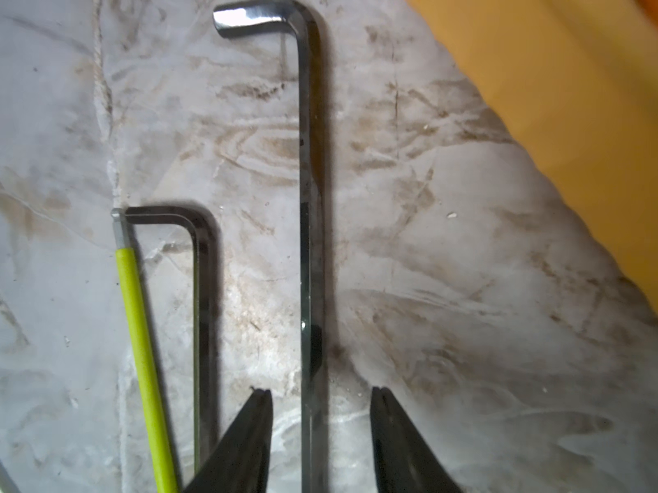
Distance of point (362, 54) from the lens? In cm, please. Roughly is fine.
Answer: ~12 centimetres
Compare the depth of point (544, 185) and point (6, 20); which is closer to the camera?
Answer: point (544, 185)
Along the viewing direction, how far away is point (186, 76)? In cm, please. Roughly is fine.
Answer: ~13 centimetres
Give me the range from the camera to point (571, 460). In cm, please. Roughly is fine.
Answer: ~11 centimetres
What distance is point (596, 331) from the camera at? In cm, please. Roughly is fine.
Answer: ~11 centimetres
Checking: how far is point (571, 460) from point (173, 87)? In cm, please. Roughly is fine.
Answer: ~23 centimetres
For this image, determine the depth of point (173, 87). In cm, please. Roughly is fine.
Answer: ~13 centimetres
